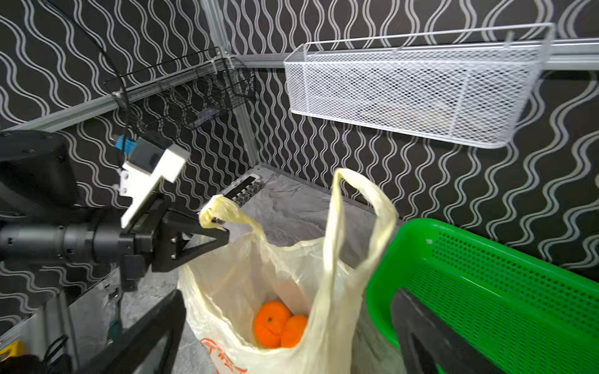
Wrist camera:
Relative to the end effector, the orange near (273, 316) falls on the left.
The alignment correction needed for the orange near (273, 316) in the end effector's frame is 0.035 meters to the left and 0.309 meters down.
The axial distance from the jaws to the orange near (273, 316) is 0.193 meters.
